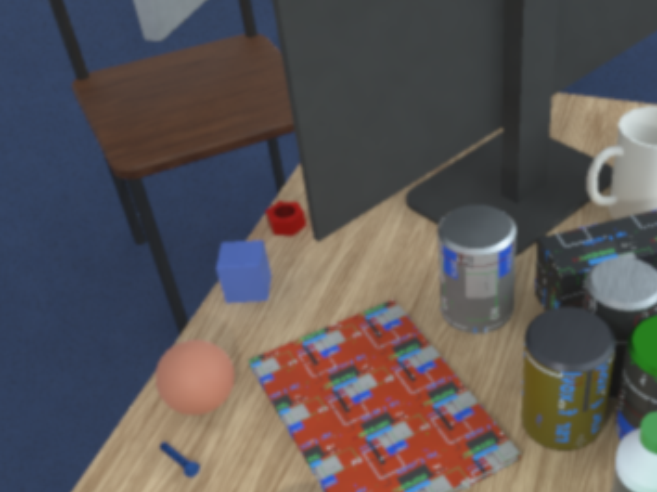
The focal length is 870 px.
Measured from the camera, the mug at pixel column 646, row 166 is 0.880 m away.
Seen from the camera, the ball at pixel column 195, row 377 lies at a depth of 0.769 m.
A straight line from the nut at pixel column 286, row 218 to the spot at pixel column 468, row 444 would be 0.366 m long.
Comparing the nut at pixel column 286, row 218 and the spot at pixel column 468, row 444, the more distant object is the nut at pixel column 286, row 218.
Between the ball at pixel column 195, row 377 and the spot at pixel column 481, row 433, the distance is 0.250 m.
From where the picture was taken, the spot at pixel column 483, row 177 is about 1.028 m away.
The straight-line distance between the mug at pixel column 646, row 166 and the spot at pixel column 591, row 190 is 0.068 m.
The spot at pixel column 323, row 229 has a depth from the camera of 0.821 m.
